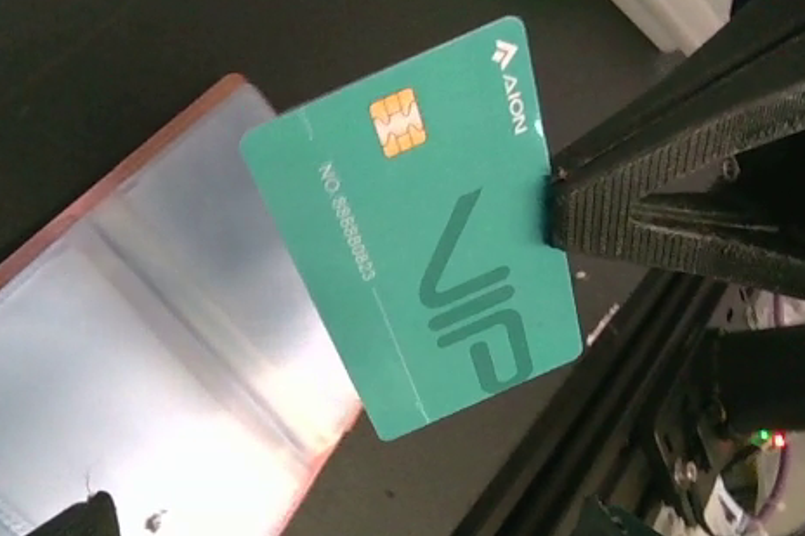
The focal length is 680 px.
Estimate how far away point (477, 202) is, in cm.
13.0
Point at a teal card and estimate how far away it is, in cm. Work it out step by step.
Position in the image: (401, 183)
Edges: (310, 289), (545, 185)
Apparent size = √((545 - 310)² + (289 - 185)²) = 257 px
True size ≈ 5.0 cm
Distance = focal length × true size / apparent size = 680 × 5.0 / 257 = 13.2 cm
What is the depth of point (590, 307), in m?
0.34
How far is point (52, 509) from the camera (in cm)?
14.6
